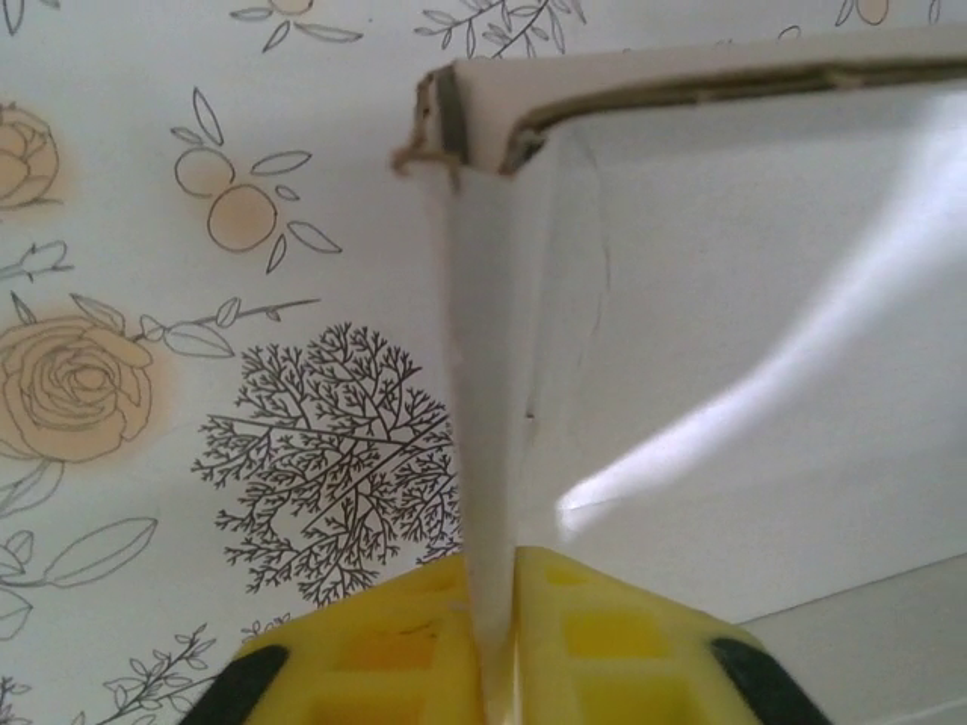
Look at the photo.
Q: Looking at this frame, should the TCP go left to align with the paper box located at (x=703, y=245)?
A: no
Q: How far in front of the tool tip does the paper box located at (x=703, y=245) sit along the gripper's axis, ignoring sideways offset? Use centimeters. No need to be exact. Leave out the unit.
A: 5
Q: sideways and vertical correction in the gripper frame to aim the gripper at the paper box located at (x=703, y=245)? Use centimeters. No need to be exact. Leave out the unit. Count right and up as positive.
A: [4, 4]
